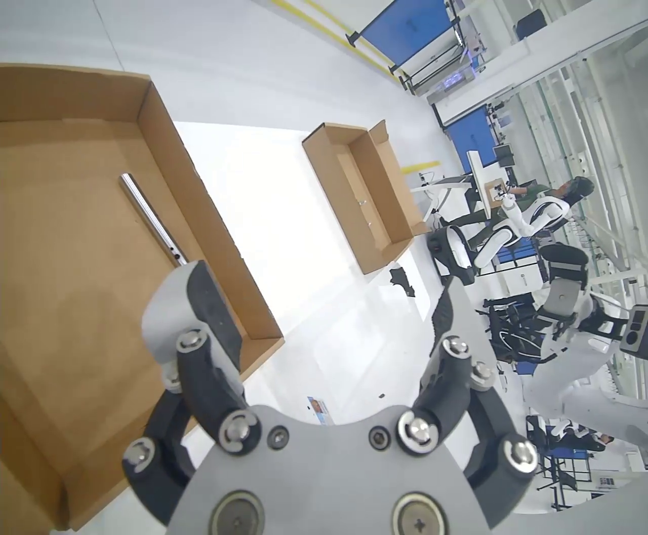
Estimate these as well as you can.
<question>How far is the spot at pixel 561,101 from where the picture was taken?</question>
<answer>3.54 meters</answer>
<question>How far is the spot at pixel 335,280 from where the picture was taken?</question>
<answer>0.49 meters</answer>
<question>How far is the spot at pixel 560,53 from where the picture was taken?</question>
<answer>2.86 meters</answer>
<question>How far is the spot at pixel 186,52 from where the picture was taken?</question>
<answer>1.04 meters</answer>
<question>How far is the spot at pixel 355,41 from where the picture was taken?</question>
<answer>2.36 meters</answer>
